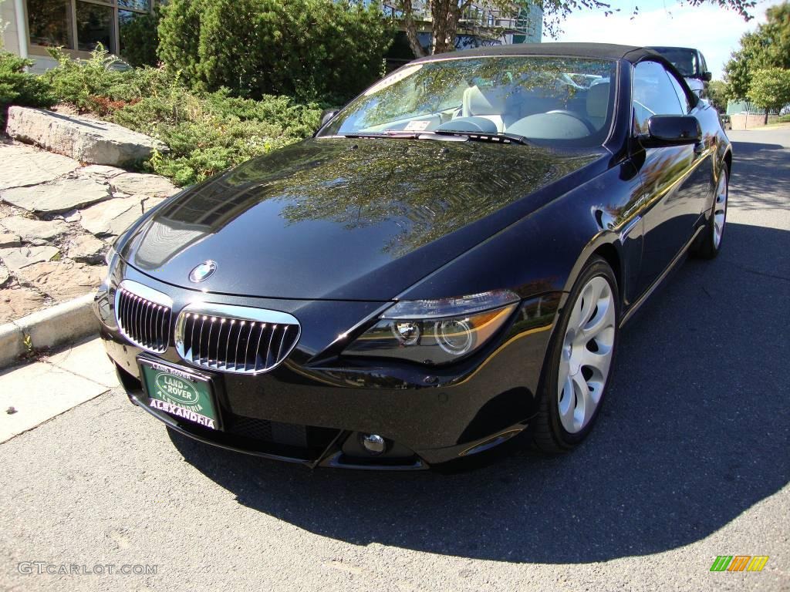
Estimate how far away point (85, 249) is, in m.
4.68
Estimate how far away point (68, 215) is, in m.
5.08
